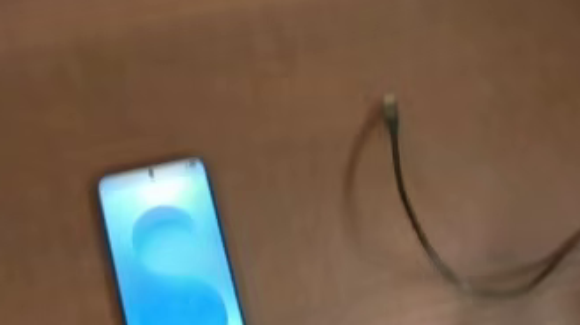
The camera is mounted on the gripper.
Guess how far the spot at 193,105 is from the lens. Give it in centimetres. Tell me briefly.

I'd say 40.7 cm.

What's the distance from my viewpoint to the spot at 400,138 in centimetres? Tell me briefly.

The depth is 44.1 cm.

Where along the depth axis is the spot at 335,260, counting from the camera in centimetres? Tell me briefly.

Somewhere near 40.6 cm.

